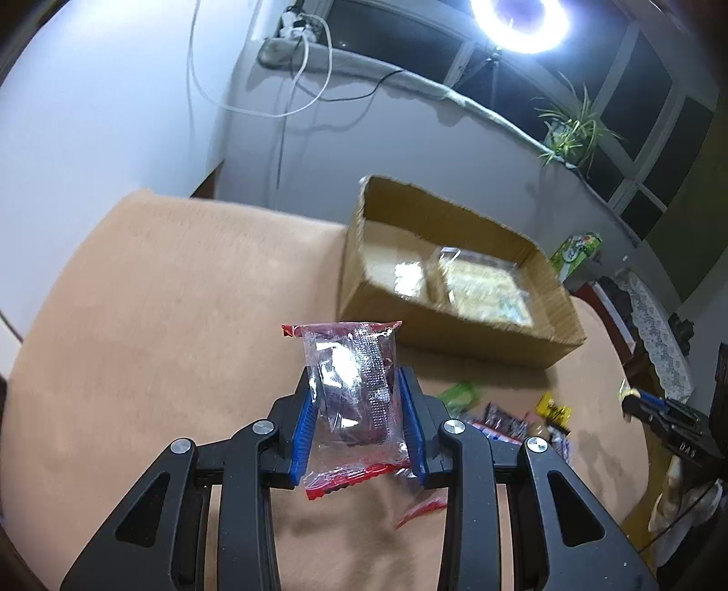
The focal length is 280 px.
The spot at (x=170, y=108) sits 260 millimeters from the camera.
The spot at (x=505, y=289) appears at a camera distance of 261 millimeters.
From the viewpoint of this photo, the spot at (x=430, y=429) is 76 millimeters away.
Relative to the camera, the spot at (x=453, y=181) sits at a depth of 656 millimeters.
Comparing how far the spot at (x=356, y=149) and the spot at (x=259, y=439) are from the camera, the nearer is the spot at (x=259, y=439).
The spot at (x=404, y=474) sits 143 millimeters from the camera.
